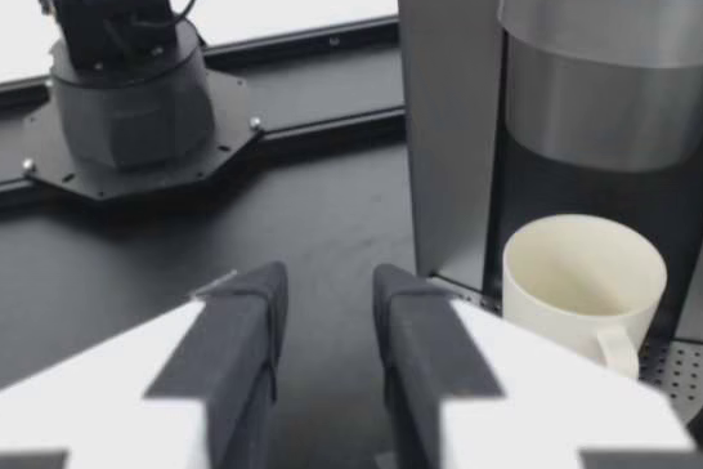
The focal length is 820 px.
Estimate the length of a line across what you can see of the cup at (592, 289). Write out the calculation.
True span: about 7.8 cm
Opposite edges: (504, 262), (655, 309)
Span in the image = sqrt((655 - 504)^2 + (309 - 262)^2) = 158 px
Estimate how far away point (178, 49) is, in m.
0.67
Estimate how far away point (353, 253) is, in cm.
61.3
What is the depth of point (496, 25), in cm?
39.6
